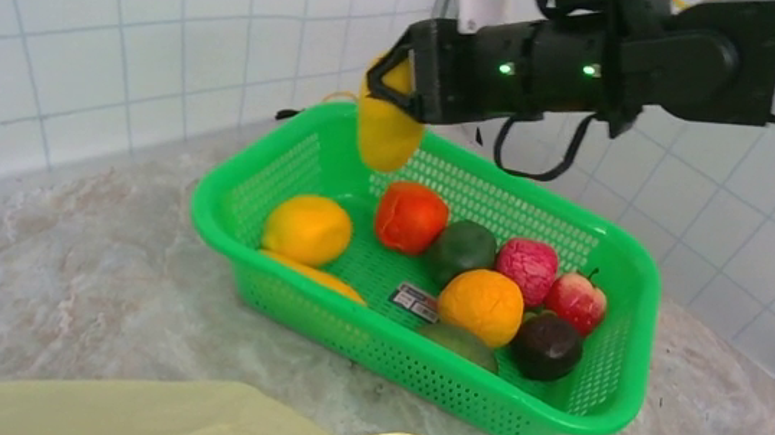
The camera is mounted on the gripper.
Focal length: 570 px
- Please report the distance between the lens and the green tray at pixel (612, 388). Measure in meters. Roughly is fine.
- approx. 0.44 m
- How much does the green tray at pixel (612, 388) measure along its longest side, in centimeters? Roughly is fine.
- approx. 38 cm
